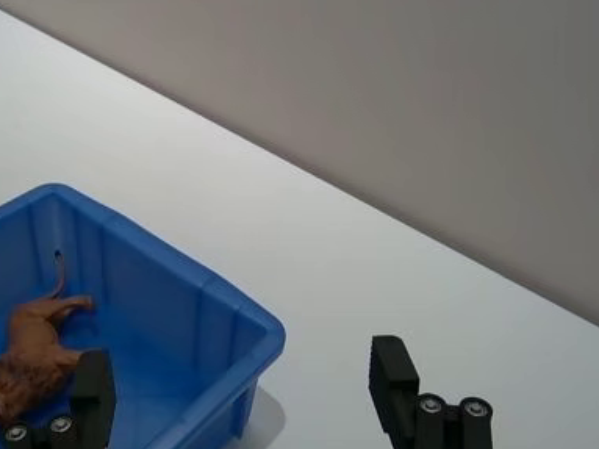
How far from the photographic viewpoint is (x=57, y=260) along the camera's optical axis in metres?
0.383

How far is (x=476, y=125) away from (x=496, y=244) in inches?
3.69

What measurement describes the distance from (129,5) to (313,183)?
0.890ft

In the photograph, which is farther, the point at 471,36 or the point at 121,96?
the point at 121,96

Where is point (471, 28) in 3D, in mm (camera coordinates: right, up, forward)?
(112, 129, 417)

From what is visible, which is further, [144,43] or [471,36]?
[144,43]

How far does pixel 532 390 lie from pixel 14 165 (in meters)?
0.420

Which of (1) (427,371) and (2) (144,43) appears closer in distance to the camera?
(1) (427,371)

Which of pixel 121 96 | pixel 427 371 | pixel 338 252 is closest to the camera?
pixel 427 371

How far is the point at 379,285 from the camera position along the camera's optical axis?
0.451 m

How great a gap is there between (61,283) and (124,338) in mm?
59

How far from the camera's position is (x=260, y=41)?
526 mm

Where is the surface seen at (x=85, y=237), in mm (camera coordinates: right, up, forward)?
(-130, -8, 361)

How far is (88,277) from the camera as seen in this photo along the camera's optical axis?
380mm

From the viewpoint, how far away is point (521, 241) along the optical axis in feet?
1.534

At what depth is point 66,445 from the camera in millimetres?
136

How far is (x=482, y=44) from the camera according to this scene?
418mm

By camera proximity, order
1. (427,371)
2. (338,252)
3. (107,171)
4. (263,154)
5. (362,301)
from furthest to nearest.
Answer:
(263,154) > (107,171) > (338,252) > (362,301) > (427,371)

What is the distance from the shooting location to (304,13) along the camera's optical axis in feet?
1.598

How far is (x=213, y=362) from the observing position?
34.4 cm

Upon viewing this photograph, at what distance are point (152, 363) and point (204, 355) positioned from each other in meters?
0.035

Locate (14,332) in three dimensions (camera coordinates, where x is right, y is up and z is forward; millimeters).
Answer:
(-159, -61, 330)

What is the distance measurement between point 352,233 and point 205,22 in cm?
23.9
